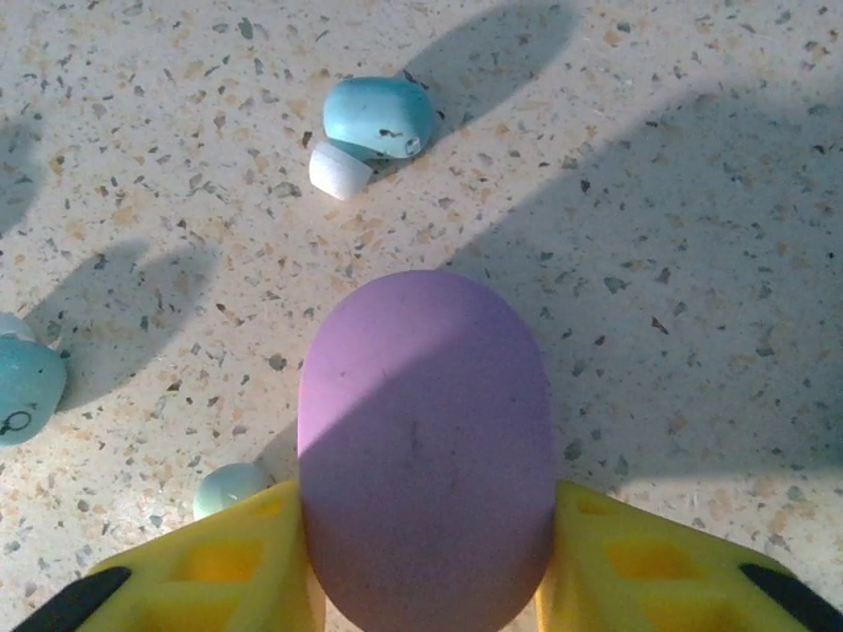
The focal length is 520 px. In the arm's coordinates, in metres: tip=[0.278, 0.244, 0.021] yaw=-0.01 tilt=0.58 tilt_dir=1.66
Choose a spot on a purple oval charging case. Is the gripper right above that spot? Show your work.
Purple oval charging case: pixel (424, 436)
Spot straight below the gripper: (431, 512)
Gap right in the image ≈ 0.001 m
Gap up in the image ≈ 0.015 m
Image right, in the arm's axes = (cos(yaw), sin(yaw)) = (cos(-0.01), sin(-0.01)) = (1.000, -0.010)
Image up, in the arm's axes = (-sin(yaw), cos(yaw)) = (0.010, 1.000)
Move = gap right · image right + gap up · image up = 0.001 · (1.000, -0.010) + 0.015 · (0.010, 1.000) = (0.001, 0.015) m
Goal = tip + move = (0.278, 0.244) + (0.001, 0.015) = (0.279, 0.259) m
Distance to move = √(0.001² + 0.015²) = 0.015 m
Lined up (within 0.02 m)? 0.015 < 0.02, so yes
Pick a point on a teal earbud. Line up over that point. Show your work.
Teal earbud: pixel (376, 121)
Spot straight below the gripper: (431, 512)
Gap right in the image ≈ -0.009 m
Gap up in the image ≈ 0.072 m
Image right, in the arm's axes = (cos(yaw), sin(yaw)) = (cos(-0.01), sin(-0.01)) = (1.000, -0.010)
Image up, in the arm's axes = (-sin(yaw), cos(yaw)) = (0.010, 1.000)
Move = gap right · image right + gap up · image up = -0.009 · (1.000, -0.010) + 0.072 · (0.010, 1.000) = (-0.008, 0.072) m
Goal = tip + move = (0.278, 0.244) + (-0.008, 0.072) = (0.270, 0.316) m
Distance to move = √((-0.008)² + 0.072²) = 0.072 m
Lined up before moving (within 0.02 m)? 0.072 ≥ 0.02, so no
